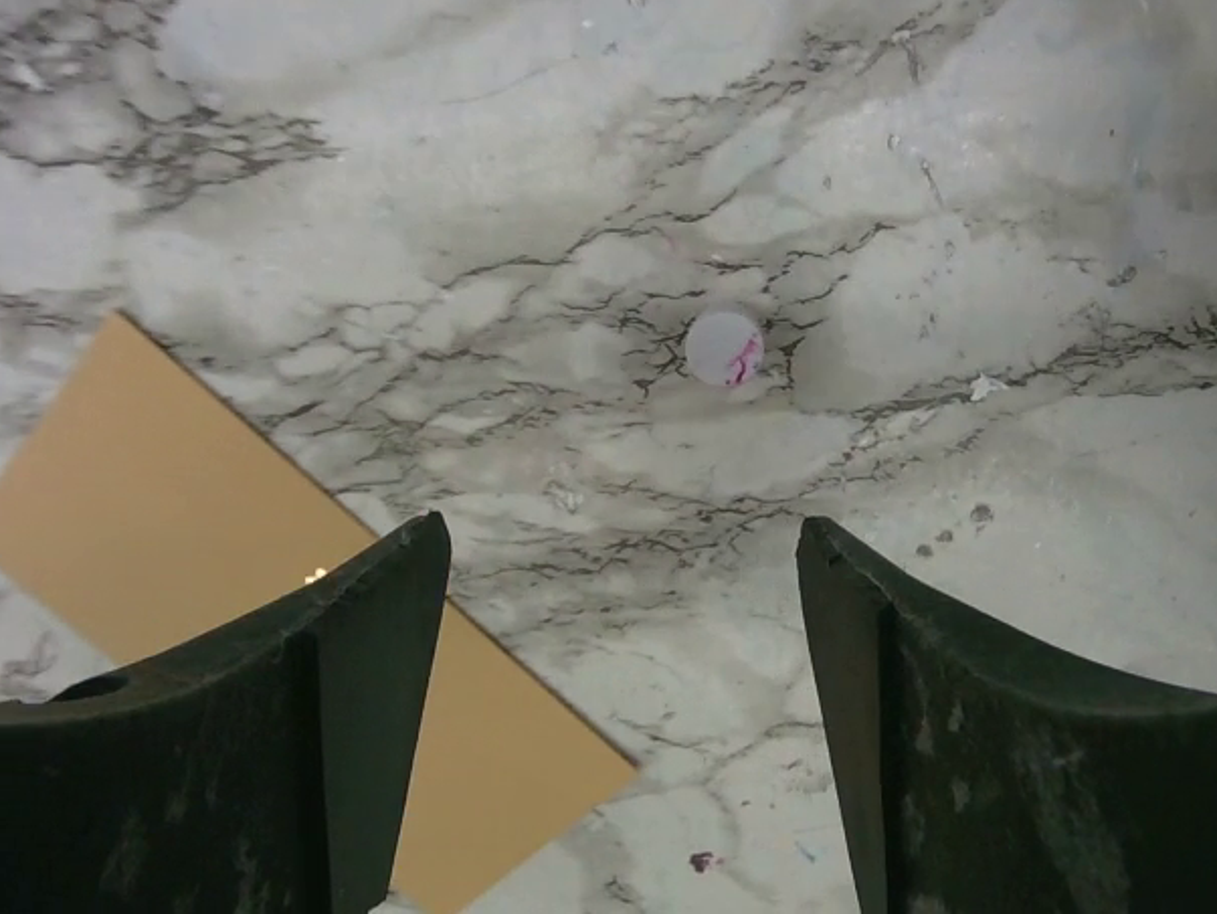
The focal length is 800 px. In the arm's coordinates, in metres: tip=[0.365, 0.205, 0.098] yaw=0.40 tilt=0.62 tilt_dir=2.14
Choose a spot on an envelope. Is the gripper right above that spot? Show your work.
Envelope: at (152, 520)
Where the gripper would land: (667, 427)
Gap right in the picture ≈ -0.170 m
Gap up in the picture ≈ -0.033 m
Picture right, in the arm's axes = (cos(yaw), sin(yaw)) = (cos(0.40), sin(0.40)) = (0.921, 0.389)
Picture up, in the arm's axes = (-sin(yaw), cos(yaw)) = (-0.389, 0.921)
Move = gap right × picture right + gap up × picture up = -0.170 × (0.921, 0.389) + (-0.033) × (-0.389, 0.921) = (-0.144, -0.097) m
Target = tip + move = (0.365, 0.205) + (-0.144, -0.097) = (0.221, 0.108) m
Distance to move = √((-0.144)² + (-0.097)²) = 0.174 m
Lined up (within 0.02 m)? 0.174 ≥ 0.02, so no
